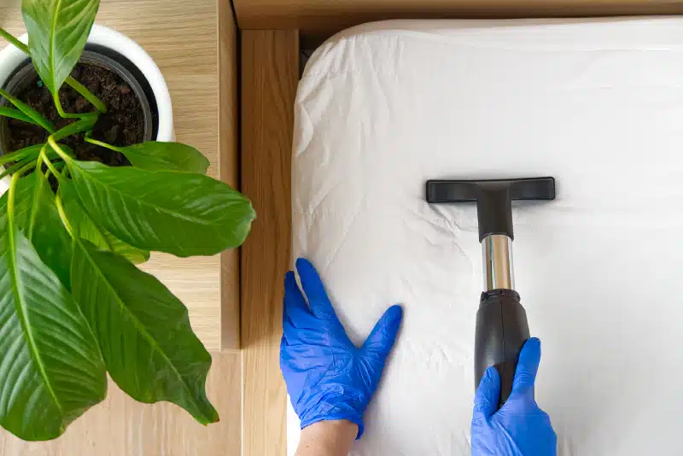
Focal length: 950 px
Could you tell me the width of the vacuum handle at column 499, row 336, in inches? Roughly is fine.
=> Roughly 2 inches.
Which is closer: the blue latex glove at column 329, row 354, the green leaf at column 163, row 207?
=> The green leaf, it seems.
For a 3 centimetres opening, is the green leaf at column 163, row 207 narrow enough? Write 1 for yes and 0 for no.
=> 0
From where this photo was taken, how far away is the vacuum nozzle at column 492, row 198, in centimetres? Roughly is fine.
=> Depth: 104 centimetres.
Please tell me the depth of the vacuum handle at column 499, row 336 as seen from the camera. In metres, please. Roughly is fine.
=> The depth is 0.99 metres.
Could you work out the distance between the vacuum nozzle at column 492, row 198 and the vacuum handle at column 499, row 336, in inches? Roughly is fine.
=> Roughly 6 inches in a straight line.
